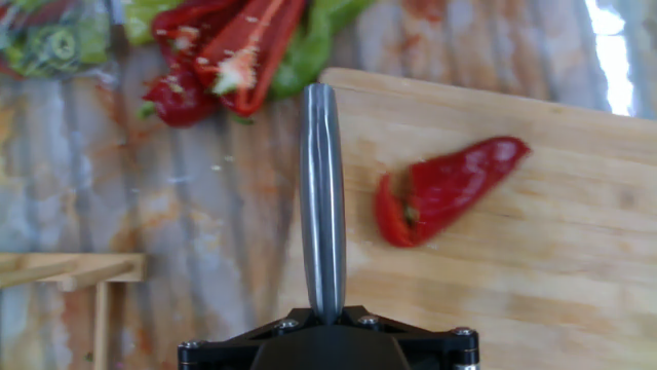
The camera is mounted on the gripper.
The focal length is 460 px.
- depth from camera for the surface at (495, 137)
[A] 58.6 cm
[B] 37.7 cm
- [B]
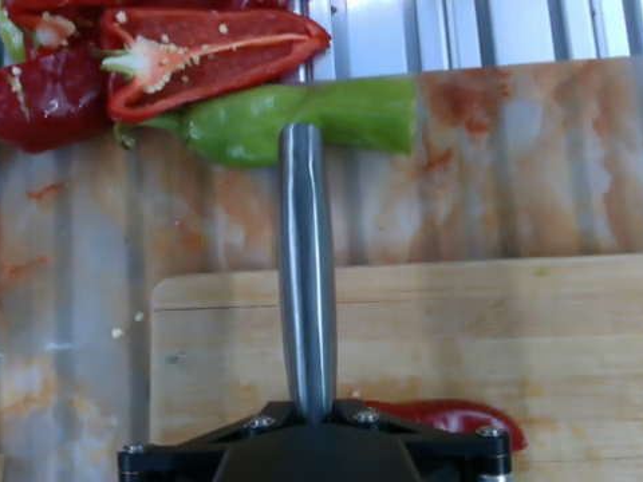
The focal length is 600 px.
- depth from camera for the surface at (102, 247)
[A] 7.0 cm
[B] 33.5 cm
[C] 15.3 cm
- [B]
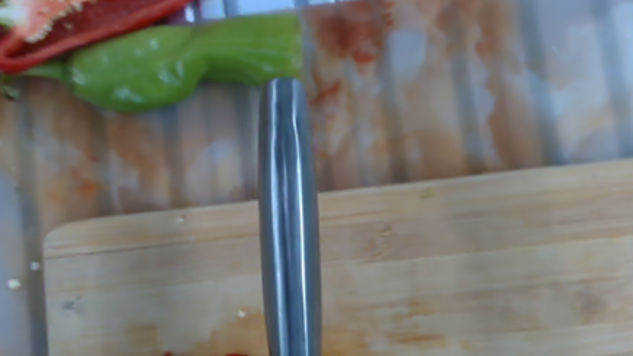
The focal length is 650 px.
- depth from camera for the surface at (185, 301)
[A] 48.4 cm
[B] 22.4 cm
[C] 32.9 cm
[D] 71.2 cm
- [C]
